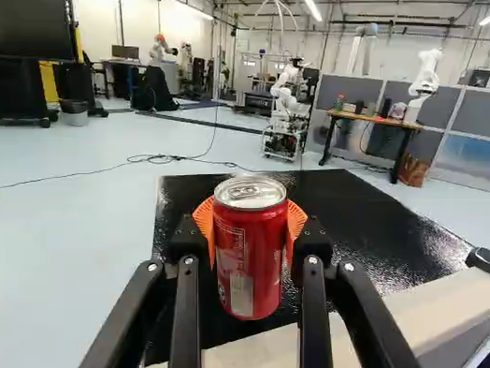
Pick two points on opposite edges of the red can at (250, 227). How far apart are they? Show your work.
Real span ≈ 11.4 cm
Opposite edges: (250, 176), (250, 318)
Span in pixels = 318 - 176 = 142 px
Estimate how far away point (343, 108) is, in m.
3.089
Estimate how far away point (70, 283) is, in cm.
101.6
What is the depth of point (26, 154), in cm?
226.4
